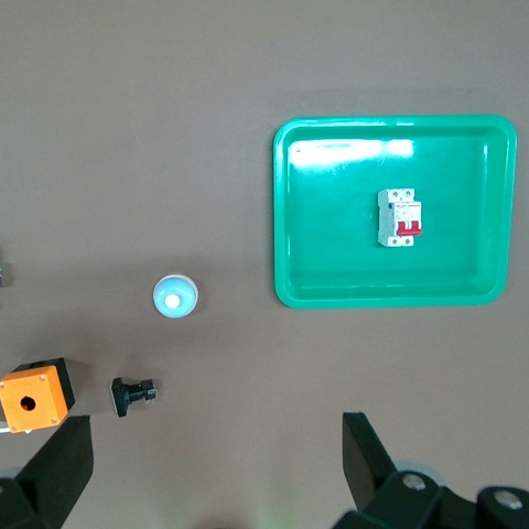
The green tray has a width of 33.1 cm.
Judging by eye, the green tray is 60.5 cm from the camera.
